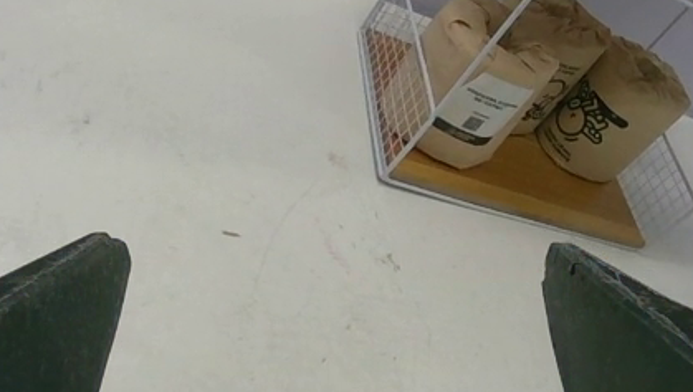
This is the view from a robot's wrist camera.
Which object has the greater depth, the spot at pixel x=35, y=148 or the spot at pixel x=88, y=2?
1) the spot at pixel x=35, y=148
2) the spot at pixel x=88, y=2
2

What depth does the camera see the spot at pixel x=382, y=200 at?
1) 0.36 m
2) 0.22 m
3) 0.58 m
3

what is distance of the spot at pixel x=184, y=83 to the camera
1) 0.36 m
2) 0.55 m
2

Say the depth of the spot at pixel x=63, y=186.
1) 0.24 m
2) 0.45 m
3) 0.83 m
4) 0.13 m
2

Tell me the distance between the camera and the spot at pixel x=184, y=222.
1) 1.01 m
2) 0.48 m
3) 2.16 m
2

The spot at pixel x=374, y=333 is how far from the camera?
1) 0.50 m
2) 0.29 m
1

